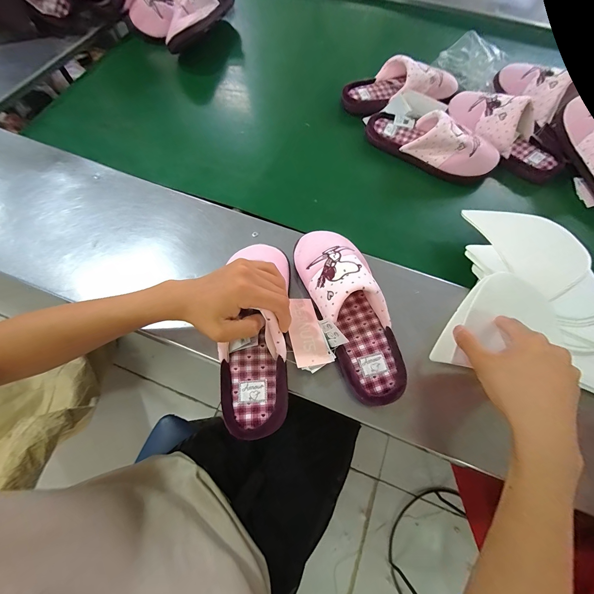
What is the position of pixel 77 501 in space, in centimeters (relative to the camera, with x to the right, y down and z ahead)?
(-24.1, 22.5, 30.3)

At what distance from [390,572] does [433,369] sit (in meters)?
0.860

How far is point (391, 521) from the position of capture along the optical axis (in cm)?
88.0

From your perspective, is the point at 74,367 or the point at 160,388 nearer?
the point at 74,367

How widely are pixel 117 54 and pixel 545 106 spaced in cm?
97.8

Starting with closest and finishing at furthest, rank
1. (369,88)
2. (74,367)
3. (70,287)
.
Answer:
(70,287) < (369,88) < (74,367)

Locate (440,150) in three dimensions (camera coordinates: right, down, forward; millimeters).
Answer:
(262, -269, 505)

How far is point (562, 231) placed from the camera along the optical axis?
1.393ft

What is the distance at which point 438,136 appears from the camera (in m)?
0.484

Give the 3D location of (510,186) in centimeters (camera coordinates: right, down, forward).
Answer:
(42.4, -21.9, 54.7)

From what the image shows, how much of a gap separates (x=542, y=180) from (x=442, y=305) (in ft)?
1.189

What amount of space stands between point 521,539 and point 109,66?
110.5 cm

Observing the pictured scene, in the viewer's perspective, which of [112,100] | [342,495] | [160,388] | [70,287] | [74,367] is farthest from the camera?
[160,388]

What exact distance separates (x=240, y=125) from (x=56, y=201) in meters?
0.372

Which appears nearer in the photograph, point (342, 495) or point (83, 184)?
point (83, 184)

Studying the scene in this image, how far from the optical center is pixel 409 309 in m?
0.412

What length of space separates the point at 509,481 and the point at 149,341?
3.695 ft

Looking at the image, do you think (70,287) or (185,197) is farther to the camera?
(185,197)

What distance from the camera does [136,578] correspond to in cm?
29.1

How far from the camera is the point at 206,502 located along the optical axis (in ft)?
1.310

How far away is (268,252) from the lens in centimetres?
41.7

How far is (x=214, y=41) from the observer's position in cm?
71.4

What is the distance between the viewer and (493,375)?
28.3cm
